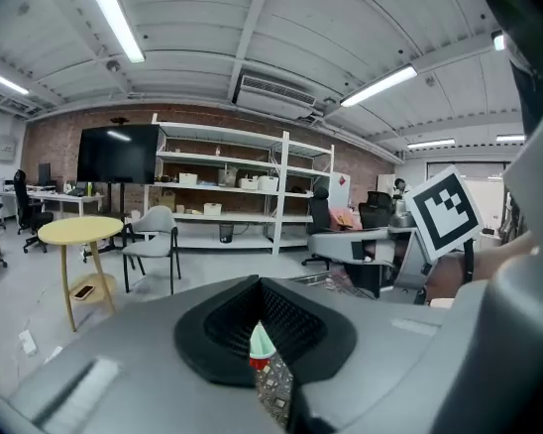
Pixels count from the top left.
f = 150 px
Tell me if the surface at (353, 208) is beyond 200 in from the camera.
No
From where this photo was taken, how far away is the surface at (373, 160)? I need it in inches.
159.5
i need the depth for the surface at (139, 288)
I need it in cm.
108.8
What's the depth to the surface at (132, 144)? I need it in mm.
1169
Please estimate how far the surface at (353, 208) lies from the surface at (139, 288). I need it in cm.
461.1
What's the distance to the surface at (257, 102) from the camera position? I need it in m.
2.173
